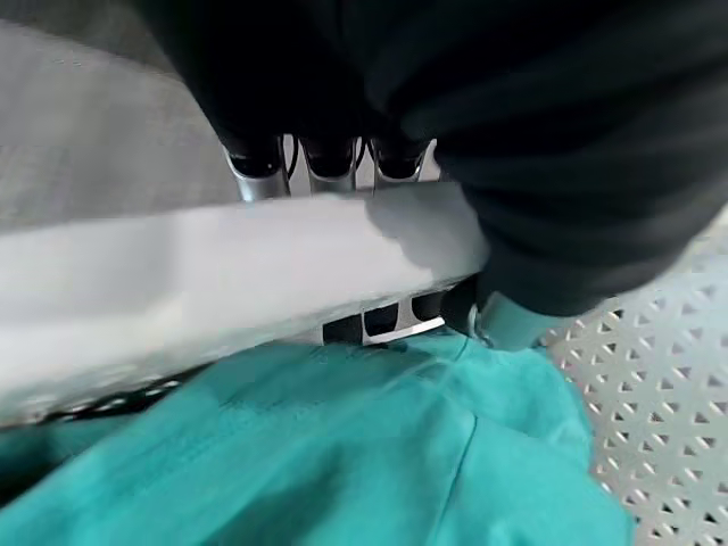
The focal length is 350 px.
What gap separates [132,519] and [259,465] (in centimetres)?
3.3

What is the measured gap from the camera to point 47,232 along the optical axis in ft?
0.21

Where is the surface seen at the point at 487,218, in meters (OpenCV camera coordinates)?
(0.028, -0.018, 0.087)

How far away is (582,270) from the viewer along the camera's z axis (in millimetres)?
86

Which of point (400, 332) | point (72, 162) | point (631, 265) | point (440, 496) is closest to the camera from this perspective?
point (631, 265)

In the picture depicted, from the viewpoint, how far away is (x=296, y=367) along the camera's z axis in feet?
0.40

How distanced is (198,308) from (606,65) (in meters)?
0.08

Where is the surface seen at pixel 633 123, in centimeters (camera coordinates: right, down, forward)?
(3.8, -2.5, 5.2)

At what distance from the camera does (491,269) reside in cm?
10.2

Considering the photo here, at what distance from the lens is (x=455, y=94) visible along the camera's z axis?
0.06m

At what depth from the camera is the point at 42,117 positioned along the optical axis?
55.2 centimetres

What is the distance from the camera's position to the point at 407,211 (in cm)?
9.3

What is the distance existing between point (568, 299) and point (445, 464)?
0.226 ft

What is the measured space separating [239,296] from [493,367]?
0.12 metres

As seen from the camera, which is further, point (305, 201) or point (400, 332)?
point (400, 332)

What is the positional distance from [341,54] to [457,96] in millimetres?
25

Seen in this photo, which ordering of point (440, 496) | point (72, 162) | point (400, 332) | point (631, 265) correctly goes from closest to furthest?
point (631, 265), point (440, 496), point (400, 332), point (72, 162)

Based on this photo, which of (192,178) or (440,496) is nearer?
(440,496)

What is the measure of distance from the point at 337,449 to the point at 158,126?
69.8 cm

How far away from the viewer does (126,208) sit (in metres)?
0.57

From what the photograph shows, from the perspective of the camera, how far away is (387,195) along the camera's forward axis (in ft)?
0.31

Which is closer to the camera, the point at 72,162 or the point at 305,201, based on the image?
the point at 305,201

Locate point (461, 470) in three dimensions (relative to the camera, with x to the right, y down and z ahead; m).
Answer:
(0.030, 0.060, 0.121)
